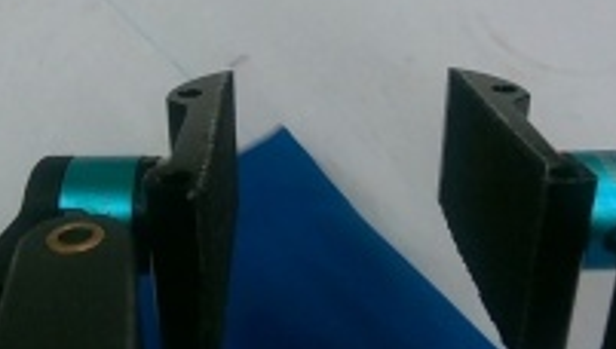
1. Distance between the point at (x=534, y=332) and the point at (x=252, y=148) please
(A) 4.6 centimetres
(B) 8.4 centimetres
B
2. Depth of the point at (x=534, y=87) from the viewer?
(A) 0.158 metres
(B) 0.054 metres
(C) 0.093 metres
A
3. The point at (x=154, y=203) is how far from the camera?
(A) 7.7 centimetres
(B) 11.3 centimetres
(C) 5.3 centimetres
A
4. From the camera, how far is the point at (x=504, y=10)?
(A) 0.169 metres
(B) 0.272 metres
A
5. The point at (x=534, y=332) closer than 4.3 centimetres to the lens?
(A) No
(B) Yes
A
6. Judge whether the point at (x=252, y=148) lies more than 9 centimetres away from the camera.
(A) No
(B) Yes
B
